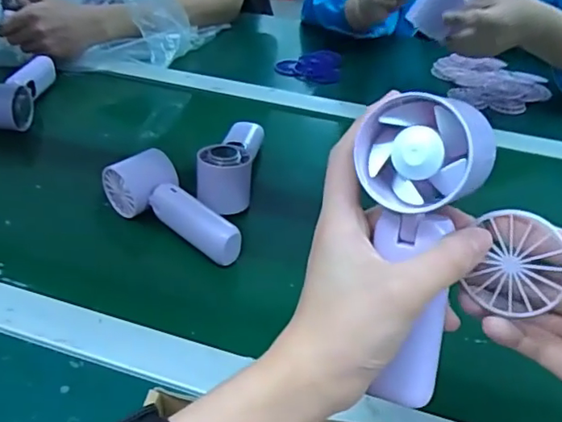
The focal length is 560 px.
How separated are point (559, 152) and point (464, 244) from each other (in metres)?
0.56

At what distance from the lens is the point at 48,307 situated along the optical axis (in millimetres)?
456

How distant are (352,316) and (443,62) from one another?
2.340ft

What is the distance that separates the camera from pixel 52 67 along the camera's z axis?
75.4cm

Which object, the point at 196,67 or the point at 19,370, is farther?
the point at 196,67

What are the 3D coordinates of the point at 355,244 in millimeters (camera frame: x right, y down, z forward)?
(35, 16, 272)

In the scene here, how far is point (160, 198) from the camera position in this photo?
0.53 metres

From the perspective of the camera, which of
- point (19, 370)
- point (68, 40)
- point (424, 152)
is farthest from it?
point (68, 40)

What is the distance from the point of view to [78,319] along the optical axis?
44.4 cm

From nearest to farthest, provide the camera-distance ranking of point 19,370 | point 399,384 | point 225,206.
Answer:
point 399,384 < point 19,370 < point 225,206

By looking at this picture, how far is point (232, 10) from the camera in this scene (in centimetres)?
96.1

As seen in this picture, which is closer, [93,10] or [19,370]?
[19,370]

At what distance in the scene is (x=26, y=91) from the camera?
67.3 centimetres

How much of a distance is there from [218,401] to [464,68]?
748 mm

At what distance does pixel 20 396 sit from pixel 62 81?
1.792ft

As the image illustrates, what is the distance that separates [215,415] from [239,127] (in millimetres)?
475

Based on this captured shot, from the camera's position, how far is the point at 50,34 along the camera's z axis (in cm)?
77.0

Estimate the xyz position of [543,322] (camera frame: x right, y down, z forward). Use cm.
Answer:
(13.3, 5.6, 29.1)

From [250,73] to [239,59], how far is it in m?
0.03

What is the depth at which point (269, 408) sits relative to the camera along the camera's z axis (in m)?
0.25

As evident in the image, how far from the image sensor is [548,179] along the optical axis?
2.615ft

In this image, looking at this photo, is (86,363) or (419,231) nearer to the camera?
(419,231)

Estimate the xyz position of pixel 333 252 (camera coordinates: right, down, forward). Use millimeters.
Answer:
(25, 20, 272)
